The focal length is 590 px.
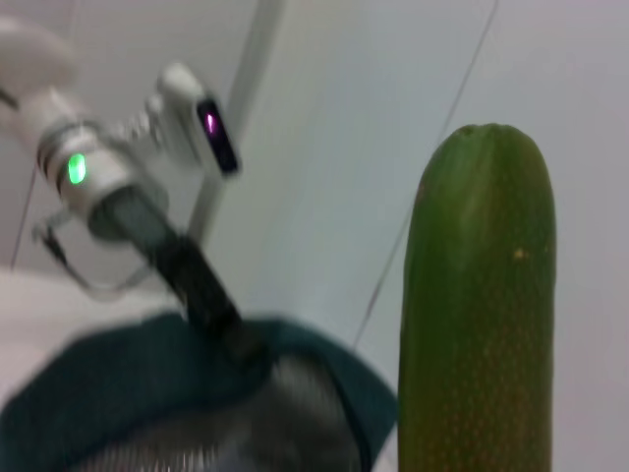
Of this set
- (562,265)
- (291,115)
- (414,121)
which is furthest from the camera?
(291,115)

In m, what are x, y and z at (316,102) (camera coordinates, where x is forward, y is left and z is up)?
(0.862, 0.006, 0.196)

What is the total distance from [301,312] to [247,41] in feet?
1.764

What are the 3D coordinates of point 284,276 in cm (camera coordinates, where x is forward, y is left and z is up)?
(86.1, 5.3, -5.6)

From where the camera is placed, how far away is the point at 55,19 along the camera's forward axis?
3.238 ft

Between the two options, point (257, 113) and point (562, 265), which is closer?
point (562, 265)

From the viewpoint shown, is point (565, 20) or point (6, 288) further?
point (6, 288)

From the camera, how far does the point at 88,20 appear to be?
39.32 inches

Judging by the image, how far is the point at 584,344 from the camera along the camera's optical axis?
16.49 inches

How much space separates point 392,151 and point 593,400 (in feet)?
1.167

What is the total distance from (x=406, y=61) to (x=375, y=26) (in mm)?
96

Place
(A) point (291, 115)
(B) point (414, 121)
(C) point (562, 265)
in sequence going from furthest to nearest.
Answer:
1. (A) point (291, 115)
2. (B) point (414, 121)
3. (C) point (562, 265)

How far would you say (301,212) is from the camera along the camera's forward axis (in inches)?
33.49

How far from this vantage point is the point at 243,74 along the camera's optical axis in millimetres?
1085

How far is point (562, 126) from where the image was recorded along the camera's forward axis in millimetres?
466

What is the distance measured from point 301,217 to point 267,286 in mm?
129

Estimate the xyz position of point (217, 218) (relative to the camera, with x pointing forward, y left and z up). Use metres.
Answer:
(1.139, 0.198, 0.037)

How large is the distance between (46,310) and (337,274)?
34.5 cm

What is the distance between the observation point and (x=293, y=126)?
91.6cm

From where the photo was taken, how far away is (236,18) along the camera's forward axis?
3.473 feet

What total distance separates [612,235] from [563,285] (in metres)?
0.051

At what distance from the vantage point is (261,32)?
106.9 cm

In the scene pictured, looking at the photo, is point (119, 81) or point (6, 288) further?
point (119, 81)
